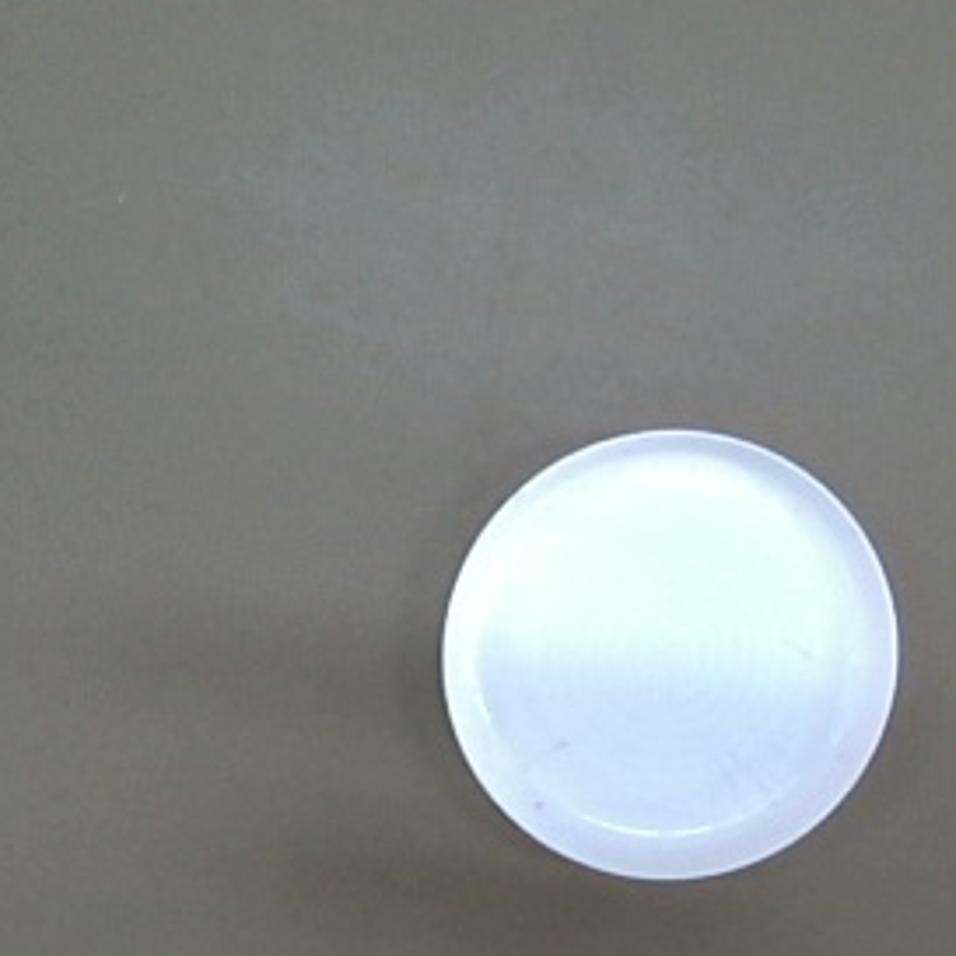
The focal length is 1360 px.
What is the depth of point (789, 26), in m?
0.522
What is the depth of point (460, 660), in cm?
55.2
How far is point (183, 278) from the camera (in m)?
0.536
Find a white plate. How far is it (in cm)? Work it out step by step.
Pixel: (667, 618)
Edges: (442, 654), (894, 654)
Size in the image = 894 - 442 = 452 px
True size ≈ 18.4 cm
Distance from the camera = focal length · true size / size in the image = 1360 · 18.4 / 452 = 55.4 cm
